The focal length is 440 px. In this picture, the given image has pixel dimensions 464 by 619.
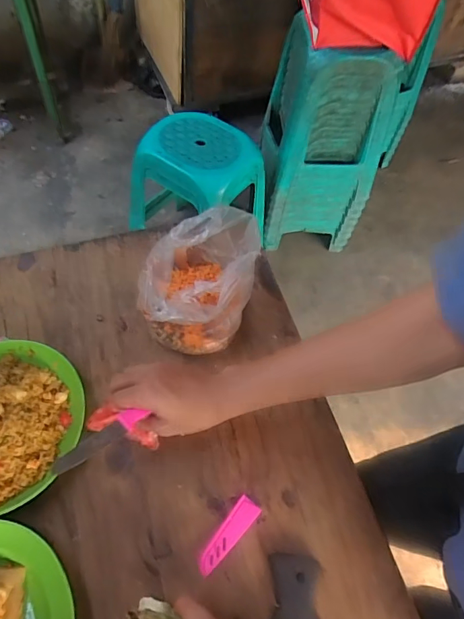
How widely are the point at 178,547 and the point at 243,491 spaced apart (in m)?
0.096

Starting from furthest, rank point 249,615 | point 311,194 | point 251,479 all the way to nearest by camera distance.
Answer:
point 311,194 → point 251,479 → point 249,615

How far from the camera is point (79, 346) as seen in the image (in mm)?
645

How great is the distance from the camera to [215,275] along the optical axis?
65.5cm

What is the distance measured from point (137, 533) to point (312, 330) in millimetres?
1328

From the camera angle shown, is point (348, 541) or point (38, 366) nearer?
point (348, 541)

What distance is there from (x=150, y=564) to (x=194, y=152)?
1192 millimetres

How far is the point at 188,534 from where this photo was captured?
1.714ft

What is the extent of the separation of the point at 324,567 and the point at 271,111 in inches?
65.65

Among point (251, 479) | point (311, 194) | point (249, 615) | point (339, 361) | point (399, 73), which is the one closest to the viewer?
point (339, 361)

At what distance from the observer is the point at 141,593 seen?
1.610 feet

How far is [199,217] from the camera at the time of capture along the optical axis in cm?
59.1

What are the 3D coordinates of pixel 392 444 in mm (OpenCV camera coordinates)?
(521, 432, 1506)

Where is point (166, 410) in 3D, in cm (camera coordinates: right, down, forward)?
(-6.9, 10.3, 46.2)

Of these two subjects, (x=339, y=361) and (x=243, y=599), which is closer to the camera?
(x=339, y=361)

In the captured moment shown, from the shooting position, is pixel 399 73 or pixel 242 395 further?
pixel 399 73

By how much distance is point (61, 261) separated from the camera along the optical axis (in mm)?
737

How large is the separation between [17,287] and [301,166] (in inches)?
44.91

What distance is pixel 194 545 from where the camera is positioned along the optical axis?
0.515 metres

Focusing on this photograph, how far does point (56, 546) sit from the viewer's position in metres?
0.516

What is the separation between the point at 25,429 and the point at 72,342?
0.152 m

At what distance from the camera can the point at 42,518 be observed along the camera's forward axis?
1.762 feet

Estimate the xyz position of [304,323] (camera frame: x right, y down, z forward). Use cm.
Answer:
(28.3, 5.2, 177.6)
